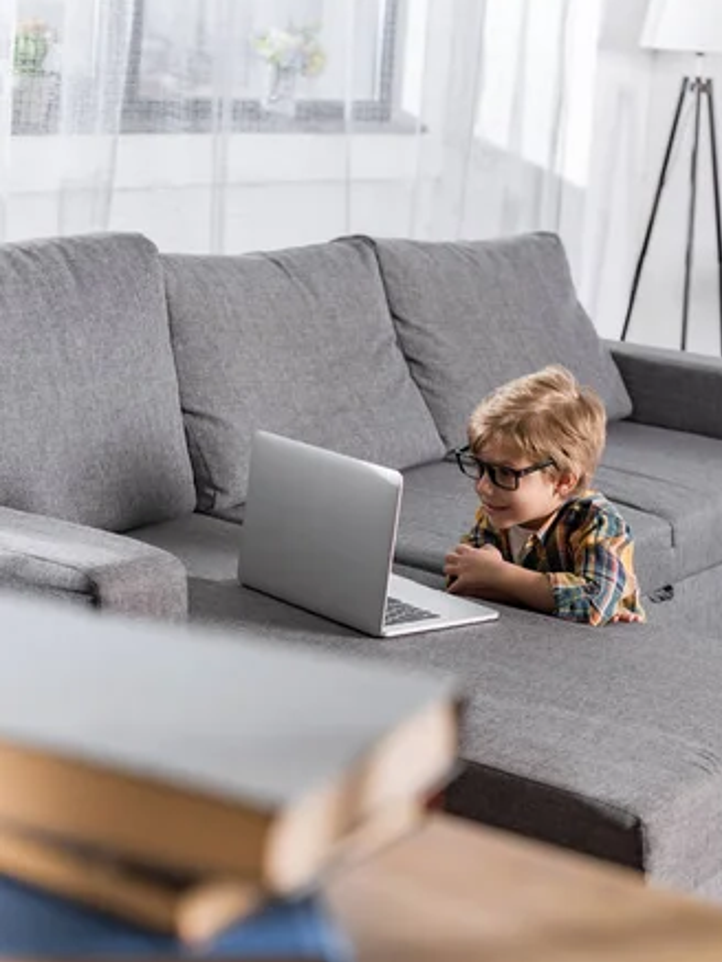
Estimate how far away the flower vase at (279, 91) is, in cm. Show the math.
Edge pixels: (285, 68), (278, 115)
Physical span ≈ 11.0 cm
Span in pixels = √((285 − 278)² + (115 − 68)²) = 48 px
Focal length ≈ 1920 px
Depth = focal length × physical span ÷ span in pixels = 1920 × 11.0 ÷ 48 = 440.0 cm
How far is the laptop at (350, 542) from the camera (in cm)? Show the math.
Edge pixels: (240, 538), (498, 615)
Physical span ≈ 36.7 cm
Span in pixels = √((498 − 240)² + (615 − 538)²) = 269 px
Depth = focal length × physical span ÷ span in pixels = 1920 × 36.7 ÷ 269 = 261.9 cm
